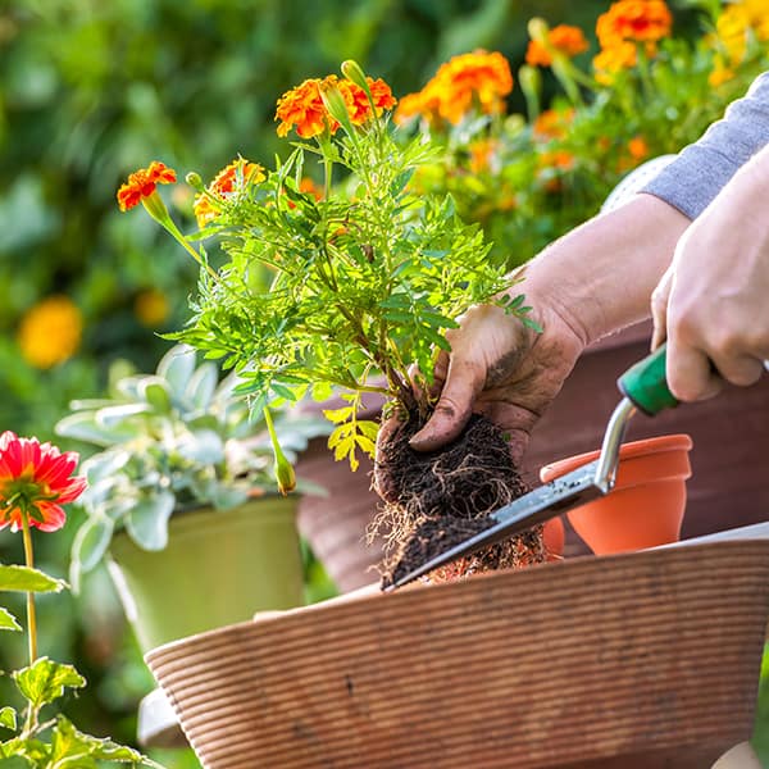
width check, the terracotta pot at (x=633, y=496) vs 4 centimeters: is it wider
yes

If I drew a straight line from the terracotta pot at (x=633, y=496) to the garden trowel at (x=578, y=481), how long would it be, in centimeters?
18.4

Depth reading at the garden trowel at (x=578, y=481), in centimeters?
110.2

